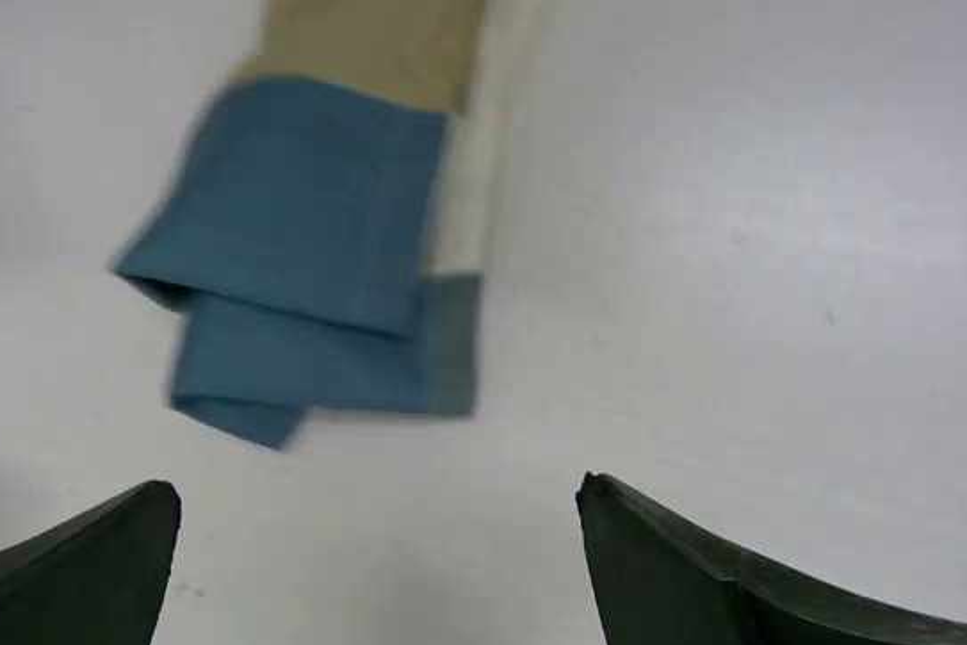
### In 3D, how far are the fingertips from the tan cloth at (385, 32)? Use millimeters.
224 mm.

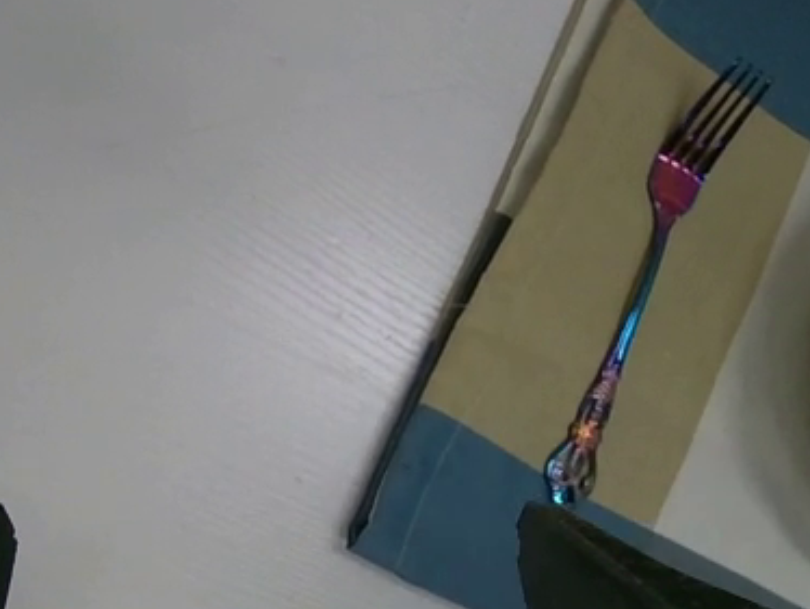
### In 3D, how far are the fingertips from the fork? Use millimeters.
332 mm.

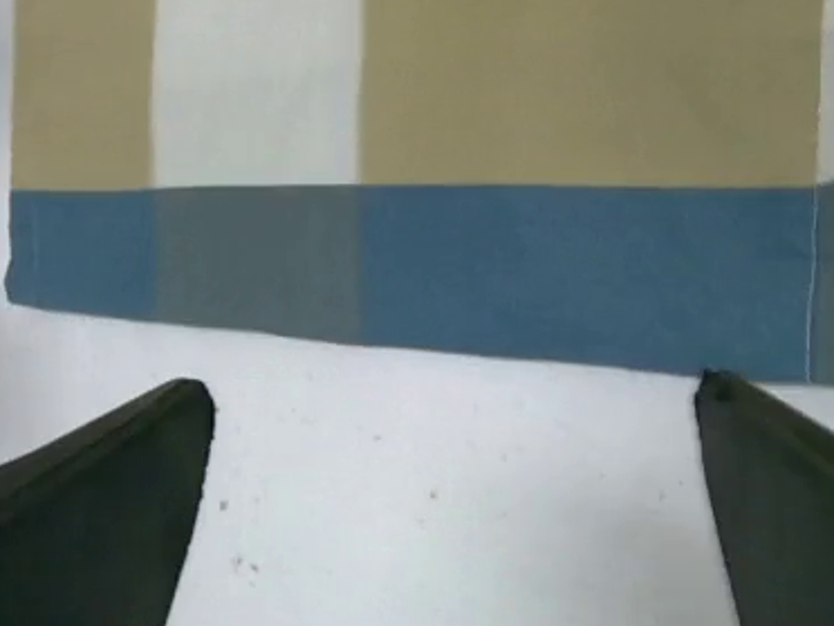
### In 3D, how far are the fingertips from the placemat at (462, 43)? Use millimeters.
208 mm.

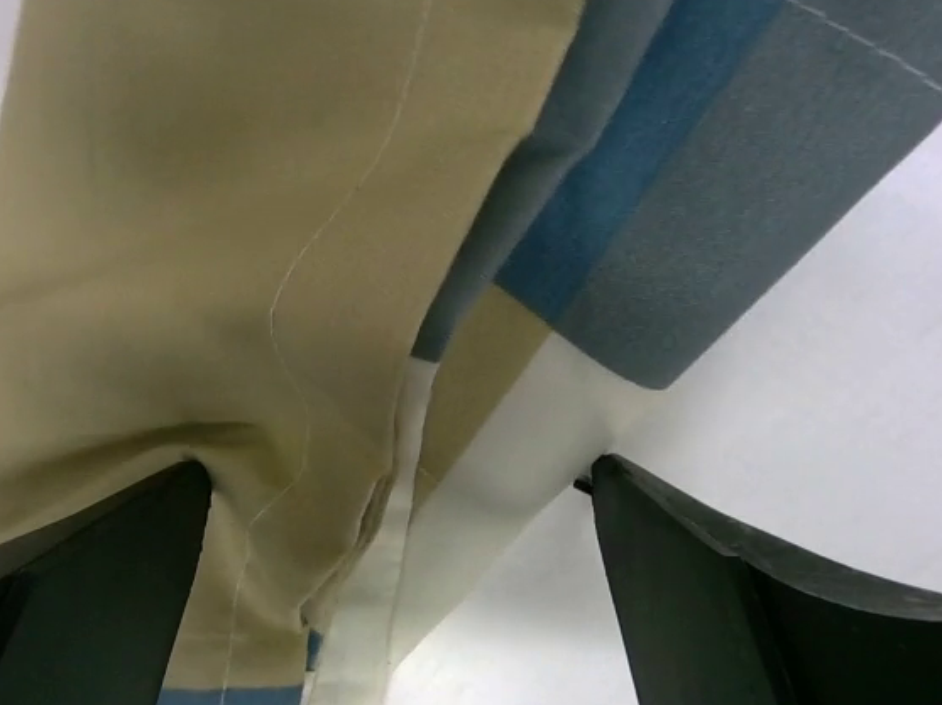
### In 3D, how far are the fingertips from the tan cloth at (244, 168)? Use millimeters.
71 mm.

